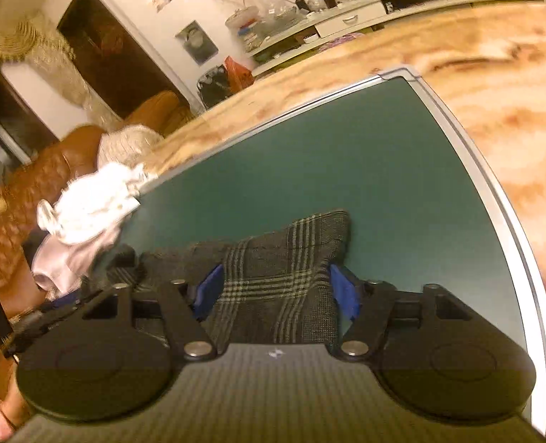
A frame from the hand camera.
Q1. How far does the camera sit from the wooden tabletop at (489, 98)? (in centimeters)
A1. 18

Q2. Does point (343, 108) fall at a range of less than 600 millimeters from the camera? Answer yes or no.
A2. yes

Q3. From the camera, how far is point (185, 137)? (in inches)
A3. 23

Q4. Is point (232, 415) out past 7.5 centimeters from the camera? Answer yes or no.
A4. no

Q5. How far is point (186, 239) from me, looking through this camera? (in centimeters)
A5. 29

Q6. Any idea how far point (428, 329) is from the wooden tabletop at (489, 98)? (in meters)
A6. 0.26

